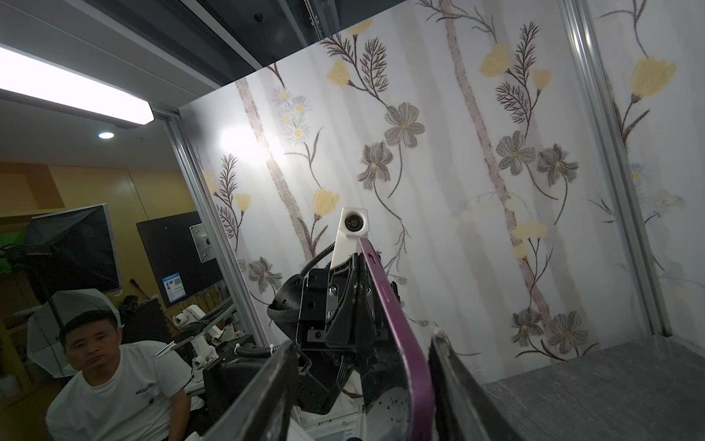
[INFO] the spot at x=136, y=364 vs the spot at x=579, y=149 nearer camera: The spot at x=579, y=149
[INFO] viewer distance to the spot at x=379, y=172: 67.3 centimetres
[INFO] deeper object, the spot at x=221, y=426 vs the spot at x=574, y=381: The spot at x=574, y=381
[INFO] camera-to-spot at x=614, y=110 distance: 58.3 centimetres
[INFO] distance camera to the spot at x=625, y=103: 55.9 centimetres
